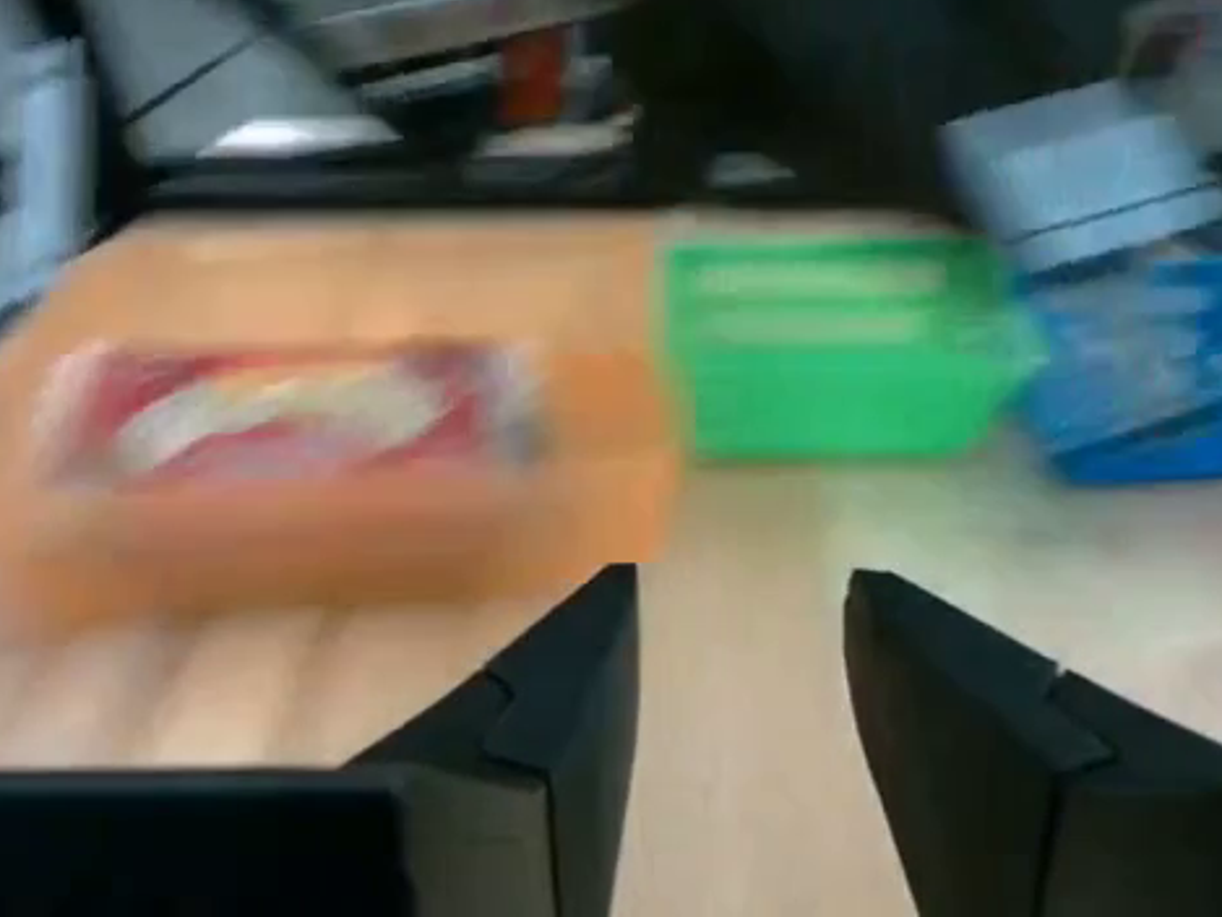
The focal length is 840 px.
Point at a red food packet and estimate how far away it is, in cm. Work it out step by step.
Position in the image: (222, 418)
Edge pixels: (42, 418), (532, 410)
Size in pixels = sqrt((532 - 42)^2 + (418 - 410)^2) = 490 px
True size ≈ 18.6 cm
Distance = focal length * true size / size in pixels = 840 * 18.6 / 490 = 31.9 cm
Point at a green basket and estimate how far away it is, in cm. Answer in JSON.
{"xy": [785, 319], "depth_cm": 43.1}
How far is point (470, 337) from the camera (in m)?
0.437
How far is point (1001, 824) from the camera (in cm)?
6.6
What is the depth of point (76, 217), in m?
0.525
